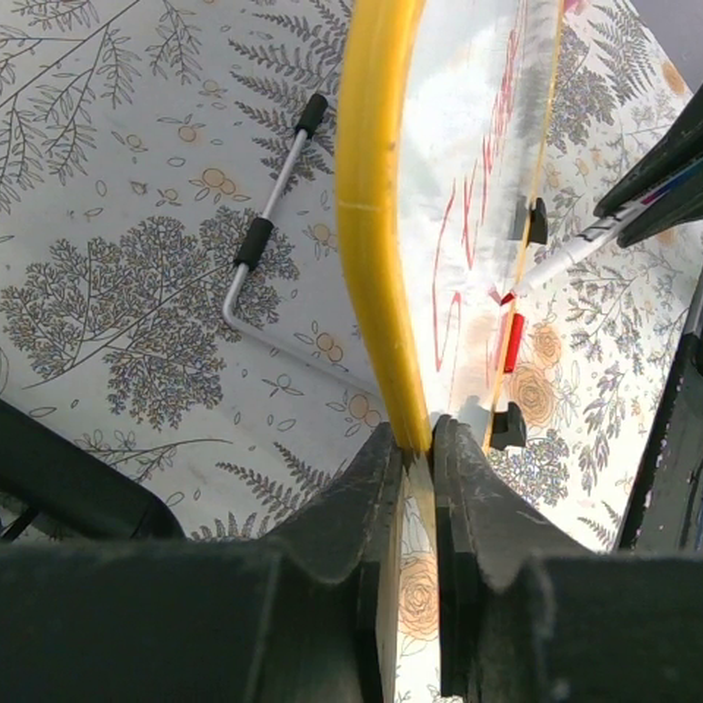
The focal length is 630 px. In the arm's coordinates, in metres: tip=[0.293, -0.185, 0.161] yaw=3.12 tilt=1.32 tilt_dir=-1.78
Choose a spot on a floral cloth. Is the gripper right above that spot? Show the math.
Floral cloth: at (50, 142)
Spot straight below the gripper: (217, 512)
Error right in the picture ≈ -0.091 m
Error up in the picture ≈ 0.143 m
Picture right, in the arm's axes = (cos(yaw), sin(yaw)) = (cos(3.12), sin(3.12)) = (-1.000, 0.022)
Picture up, in the arm's axes = (-sin(yaw), cos(yaw)) = (-0.022, -1.000)
Move = error right × picture right + error up × picture up = -0.091 × (-1.000, 0.022) + 0.143 × (-0.022, -1.000) = (0.088, -0.145) m
Target = tip + move = (0.293, -0.185) + (0.088, -0.145) = (0.381, -0.330) m
Distance to move = √(0.088² + (-0.145)²) = 0.170 m
Lined up (within 0.02 m)? 0.170 ≥ 0.02, so no
